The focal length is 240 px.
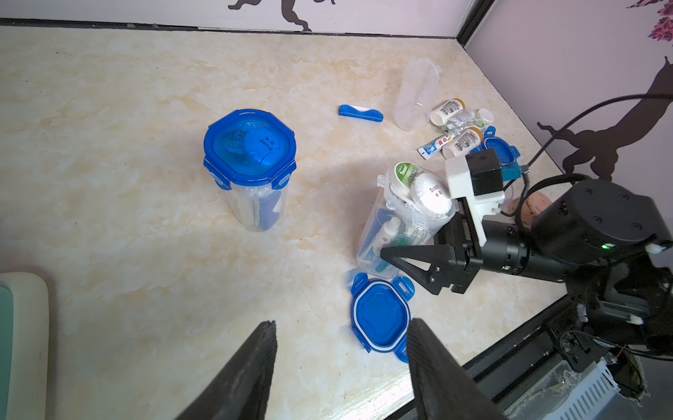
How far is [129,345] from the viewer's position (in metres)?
0.255

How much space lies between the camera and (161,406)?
241mm

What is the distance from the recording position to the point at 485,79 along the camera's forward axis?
0.701m

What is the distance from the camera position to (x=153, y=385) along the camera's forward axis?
0.807ft

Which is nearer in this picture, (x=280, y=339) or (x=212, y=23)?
(x=280, y=339)

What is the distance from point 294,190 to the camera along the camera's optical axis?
0.384 m

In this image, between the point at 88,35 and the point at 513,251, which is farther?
the point at 88,35

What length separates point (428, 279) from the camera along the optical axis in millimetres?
273

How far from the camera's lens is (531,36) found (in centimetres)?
65.9

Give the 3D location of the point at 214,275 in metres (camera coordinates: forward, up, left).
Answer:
(0.303, -0.090, 0.161)

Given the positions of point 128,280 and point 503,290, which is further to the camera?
point 503,290

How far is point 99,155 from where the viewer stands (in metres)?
0.331

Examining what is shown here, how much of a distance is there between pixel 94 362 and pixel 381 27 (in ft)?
2.836

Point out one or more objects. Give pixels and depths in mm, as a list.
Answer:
- loose blue lid (381, 315): 332 mm
- round white soap packet (432, 196): 235 mm
- white tube (386, 233): 264 mm
- green-labelled round tub (403, 172): 257 mm

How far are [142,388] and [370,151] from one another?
440mm

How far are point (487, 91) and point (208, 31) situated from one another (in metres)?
0.733

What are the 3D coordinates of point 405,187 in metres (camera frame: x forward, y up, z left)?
(0.246, 0.014, -0.069)

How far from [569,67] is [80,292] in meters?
1.036
